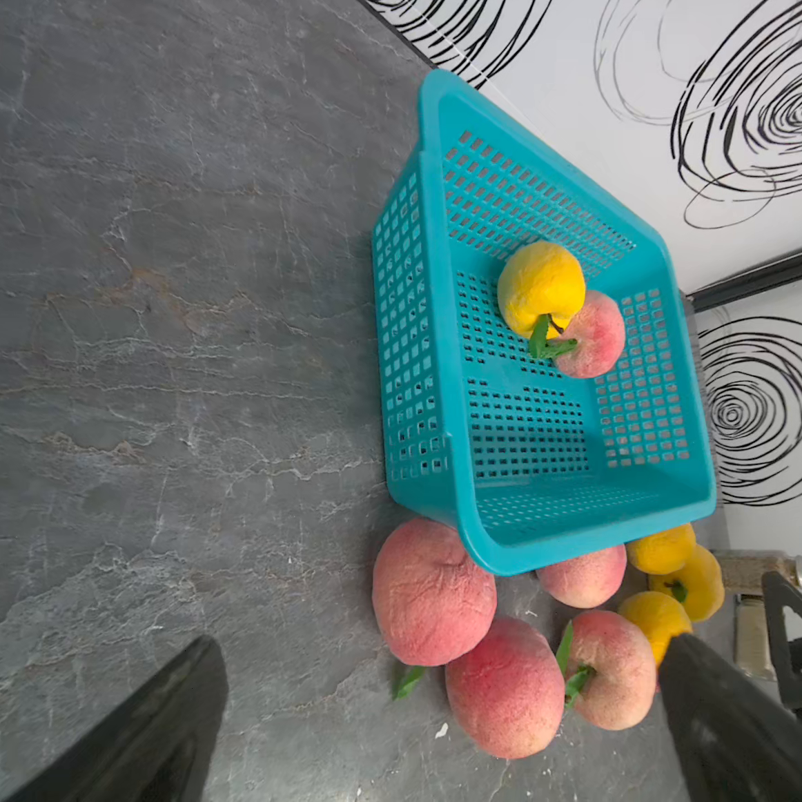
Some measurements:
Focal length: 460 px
Packing a shelf left to right in the order shown in the photo, does the blushed peach @ <581, 582> go in before or after the pink peach @ <434, 596>?
=> after
If someone wants the gripper to back off from the blushed peach @ <581, 582>, which way, left or right, should they move it in the camera's view?
=> left
